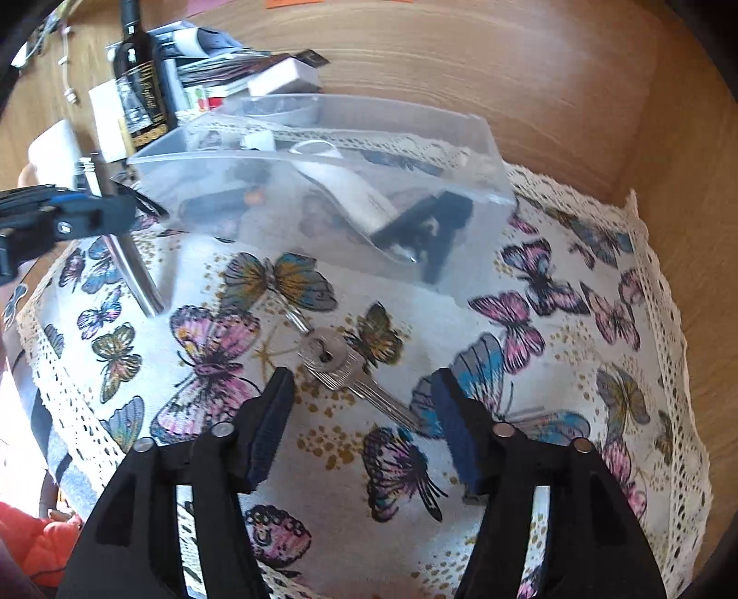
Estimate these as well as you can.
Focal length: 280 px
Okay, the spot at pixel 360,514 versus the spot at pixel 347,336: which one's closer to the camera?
spot at pixel 360,514
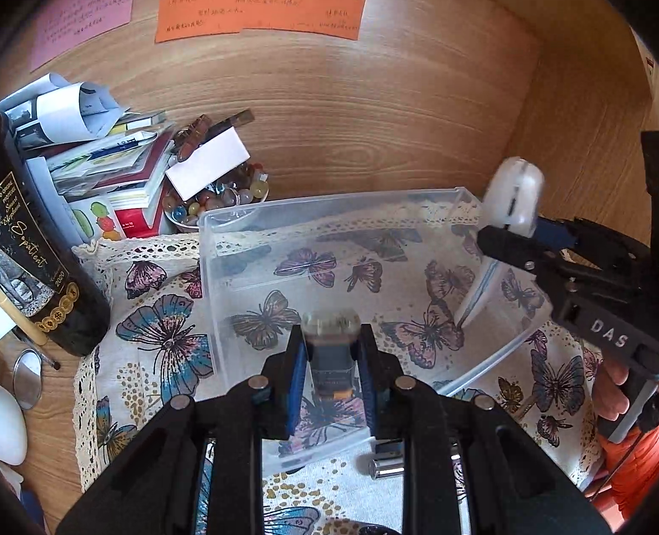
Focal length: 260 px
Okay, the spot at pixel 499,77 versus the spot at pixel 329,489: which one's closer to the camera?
spot at pixel 329,489
